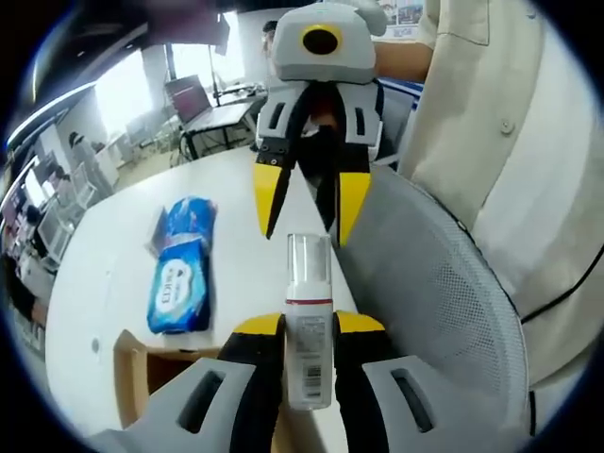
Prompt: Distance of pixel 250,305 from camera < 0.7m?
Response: Yes

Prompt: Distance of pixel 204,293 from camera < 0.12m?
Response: No

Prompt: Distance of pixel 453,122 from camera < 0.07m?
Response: No

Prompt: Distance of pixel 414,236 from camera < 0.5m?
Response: Yes

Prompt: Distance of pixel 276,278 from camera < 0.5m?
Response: Yes

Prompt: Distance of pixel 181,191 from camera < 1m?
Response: Yes

